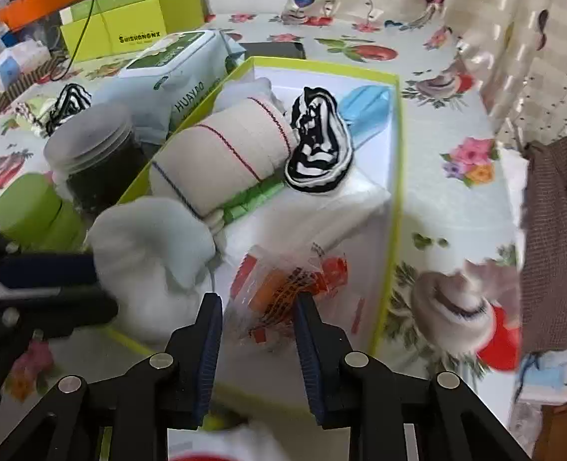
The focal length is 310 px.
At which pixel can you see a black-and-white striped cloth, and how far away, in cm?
(318, 148), 16.5 cm

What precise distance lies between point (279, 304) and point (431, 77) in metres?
0.326

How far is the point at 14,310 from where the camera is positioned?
0.079 metres

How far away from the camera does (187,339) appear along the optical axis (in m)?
0.088

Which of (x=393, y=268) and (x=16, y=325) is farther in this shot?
(x=393, y=268)

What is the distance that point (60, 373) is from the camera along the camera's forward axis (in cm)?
13.0

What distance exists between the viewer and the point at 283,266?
0.119 m

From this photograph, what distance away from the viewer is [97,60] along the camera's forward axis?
0.443 metres

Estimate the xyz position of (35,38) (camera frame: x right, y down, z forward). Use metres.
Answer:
(-0.625, -0.497, 0.473)

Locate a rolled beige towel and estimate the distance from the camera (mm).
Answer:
(226, 153), 148 mm

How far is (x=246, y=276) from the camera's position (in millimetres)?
120

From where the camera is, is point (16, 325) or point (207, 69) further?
point (207, 69)

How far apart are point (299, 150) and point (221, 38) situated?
19.6 cm

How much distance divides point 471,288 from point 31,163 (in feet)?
1.379

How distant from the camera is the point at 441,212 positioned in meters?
0.193

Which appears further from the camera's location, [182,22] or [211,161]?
[182,22]

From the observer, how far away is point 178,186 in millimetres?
144

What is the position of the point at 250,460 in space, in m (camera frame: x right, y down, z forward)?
(-0.012, 0.105, 0.111)

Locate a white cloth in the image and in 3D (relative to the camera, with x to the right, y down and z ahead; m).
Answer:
(156, 253), at (-0.057, 0.011, 0.131)

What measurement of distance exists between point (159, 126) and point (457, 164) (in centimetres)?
23.6
